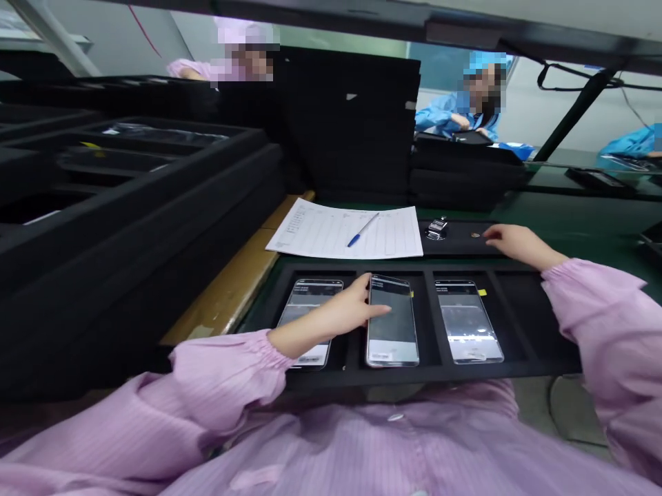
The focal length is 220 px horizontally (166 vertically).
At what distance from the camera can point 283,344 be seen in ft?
0.751

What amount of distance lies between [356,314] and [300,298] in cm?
13.4

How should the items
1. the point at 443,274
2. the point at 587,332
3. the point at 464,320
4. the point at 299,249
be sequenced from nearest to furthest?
the point at 587,332 → the point at 464,320 → the point at 443,274 → the point at 299,249

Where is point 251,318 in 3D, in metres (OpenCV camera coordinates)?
(-0.110, 0.138, 0.376)

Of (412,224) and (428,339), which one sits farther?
(412,224)

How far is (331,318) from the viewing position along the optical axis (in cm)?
24.2

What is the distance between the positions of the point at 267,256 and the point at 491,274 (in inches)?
16.12

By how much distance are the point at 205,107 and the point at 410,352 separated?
1.017 m

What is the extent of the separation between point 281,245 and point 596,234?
2.470ft

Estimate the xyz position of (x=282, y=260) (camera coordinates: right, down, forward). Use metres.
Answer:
(-0.082, 0.031, 0.450)

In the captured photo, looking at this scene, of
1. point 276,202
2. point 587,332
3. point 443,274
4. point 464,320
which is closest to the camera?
point 587,332

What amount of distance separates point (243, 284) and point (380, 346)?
0.250 metres

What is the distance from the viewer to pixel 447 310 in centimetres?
30.7

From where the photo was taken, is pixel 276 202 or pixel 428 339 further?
pixel 276 202

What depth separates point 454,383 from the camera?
0.398m

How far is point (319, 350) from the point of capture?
302 mm

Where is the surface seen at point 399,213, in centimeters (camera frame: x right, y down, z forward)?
(16.6, -11.5, 52.3)

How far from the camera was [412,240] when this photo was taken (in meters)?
0.428

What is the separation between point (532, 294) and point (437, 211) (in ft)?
1.211

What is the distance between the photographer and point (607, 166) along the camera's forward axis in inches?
38.66

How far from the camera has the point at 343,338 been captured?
294mm

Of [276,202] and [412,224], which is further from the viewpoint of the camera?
[276,202]

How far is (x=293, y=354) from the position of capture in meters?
0.235
